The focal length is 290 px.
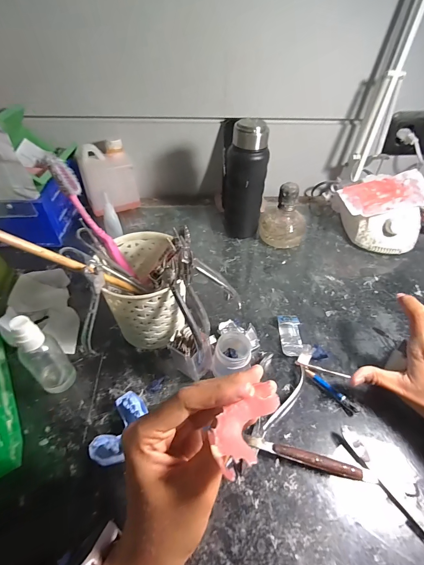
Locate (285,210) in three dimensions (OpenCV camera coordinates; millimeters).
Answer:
(123, -120, 484)

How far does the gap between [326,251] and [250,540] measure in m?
0.41

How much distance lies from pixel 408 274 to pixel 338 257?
0.351 ft

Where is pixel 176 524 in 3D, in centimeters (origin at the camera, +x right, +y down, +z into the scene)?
(-1.9, 13.5, 16.4)

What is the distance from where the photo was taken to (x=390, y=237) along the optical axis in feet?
1.55

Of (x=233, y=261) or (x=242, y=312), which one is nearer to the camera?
(x=242, y=312)

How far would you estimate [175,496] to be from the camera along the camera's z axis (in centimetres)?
16.8

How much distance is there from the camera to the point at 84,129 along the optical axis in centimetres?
54.8

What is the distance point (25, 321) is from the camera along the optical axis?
0.853 feet

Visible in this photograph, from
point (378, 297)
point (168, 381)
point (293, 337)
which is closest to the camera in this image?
point (168, 381)

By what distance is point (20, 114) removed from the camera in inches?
18.68

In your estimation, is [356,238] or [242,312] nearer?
[242,312]

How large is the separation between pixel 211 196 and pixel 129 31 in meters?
0.46

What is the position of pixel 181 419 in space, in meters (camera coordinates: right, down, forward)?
(-0.019, 0.083, 0.177)

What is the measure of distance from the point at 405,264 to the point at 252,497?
426 mm

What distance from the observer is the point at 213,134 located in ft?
1.81

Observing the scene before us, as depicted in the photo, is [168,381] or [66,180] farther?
[168,381]

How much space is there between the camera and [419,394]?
282 millimetres

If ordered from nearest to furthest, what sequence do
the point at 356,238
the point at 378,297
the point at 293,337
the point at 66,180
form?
1. the point at 66,180
2. the point at 293,337
3. the point at 378,297
4. the point at 356,238

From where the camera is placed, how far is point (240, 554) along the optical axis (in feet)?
0.77

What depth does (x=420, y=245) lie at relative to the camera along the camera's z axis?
1.725 feet

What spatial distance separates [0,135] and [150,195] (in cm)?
28.4

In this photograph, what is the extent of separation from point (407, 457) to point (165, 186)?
0.57 metres
